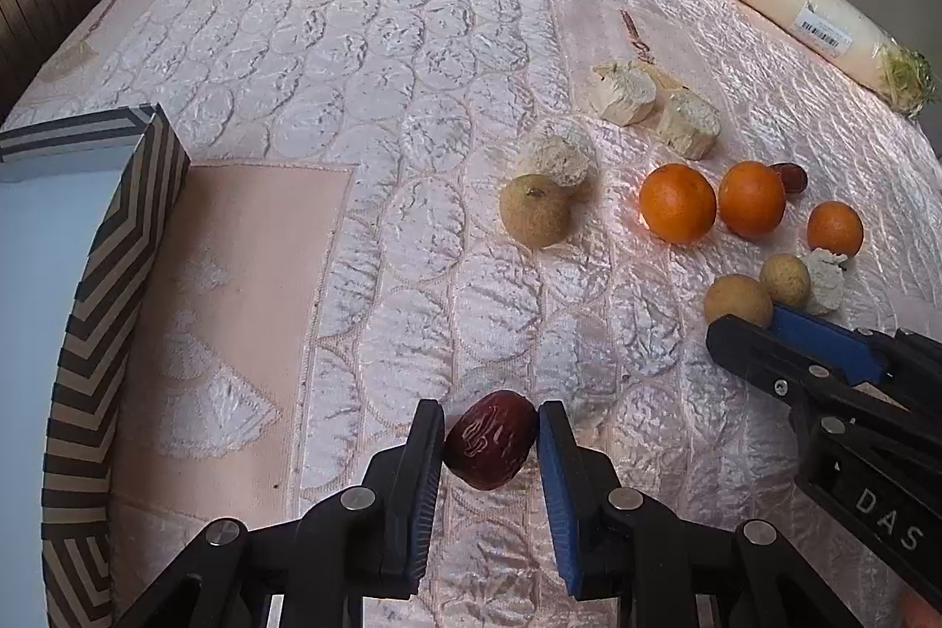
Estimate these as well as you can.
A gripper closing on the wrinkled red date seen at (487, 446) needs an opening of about 28 mm.
